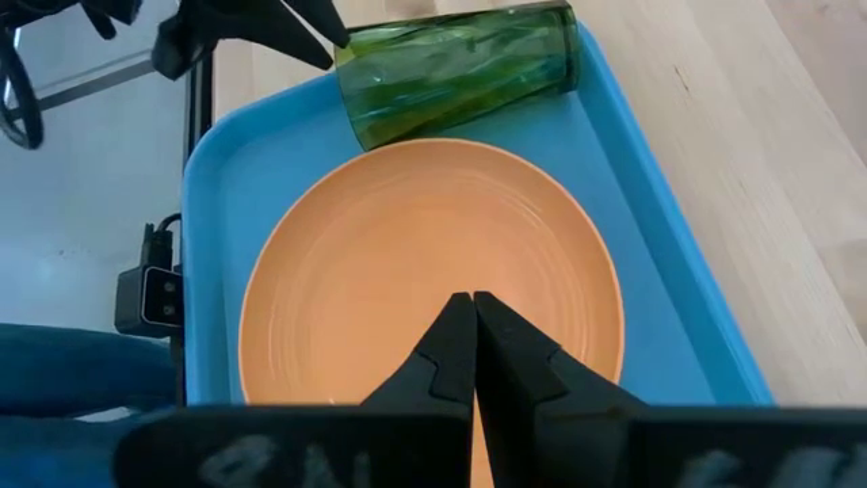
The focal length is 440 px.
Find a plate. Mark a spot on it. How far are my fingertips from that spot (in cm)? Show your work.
Where the fingertips would meet: pixel (475, 320), depth ≈ 10.9 cm
Plate: pixel (438, 218), depth ≈ 32.7 cm
Forward = object depth - fingertip depth = 32.7 - 10.9 = 21.8 cm
Right of the fingertips ≈ -0.6 cm
Down from the fingertips ≈ -3.8 cm
Total distance = √(forward² + right² + down²) = √(21.8² + (-0.6)² + (-3.8)²) = 22.1 cm
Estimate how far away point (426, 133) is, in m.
0.33
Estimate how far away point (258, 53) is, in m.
0.44
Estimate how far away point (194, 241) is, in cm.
36.5
